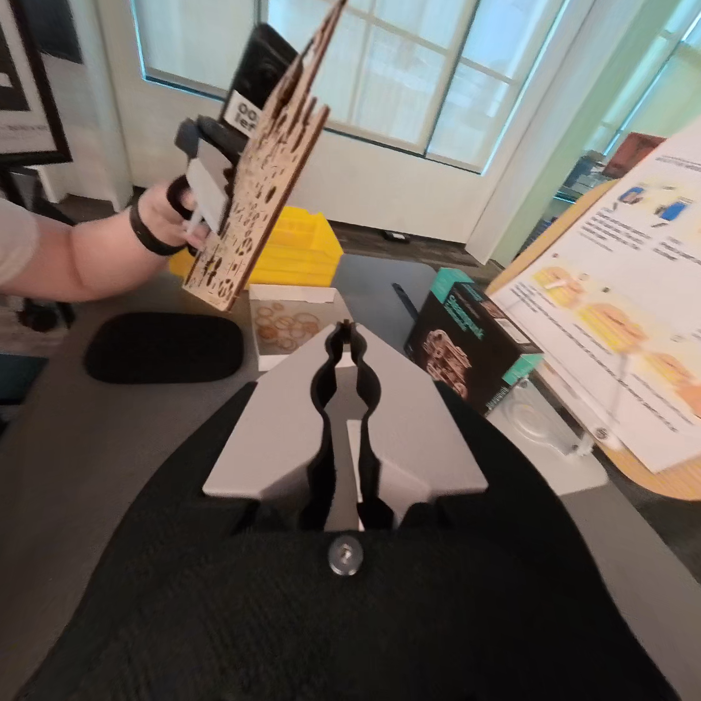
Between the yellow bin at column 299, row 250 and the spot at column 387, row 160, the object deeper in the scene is the spot at column 387, row 160.
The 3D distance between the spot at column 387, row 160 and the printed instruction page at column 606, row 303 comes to two hundred ninety centimetres.
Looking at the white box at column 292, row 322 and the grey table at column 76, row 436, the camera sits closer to the grey table.
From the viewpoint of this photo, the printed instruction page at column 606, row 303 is thirty-five centimetres away.
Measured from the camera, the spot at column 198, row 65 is two hundred four centimetres away.
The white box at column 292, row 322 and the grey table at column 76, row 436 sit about thirty-two centimetres from each other.
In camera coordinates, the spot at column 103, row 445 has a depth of thirty-one centimetres.
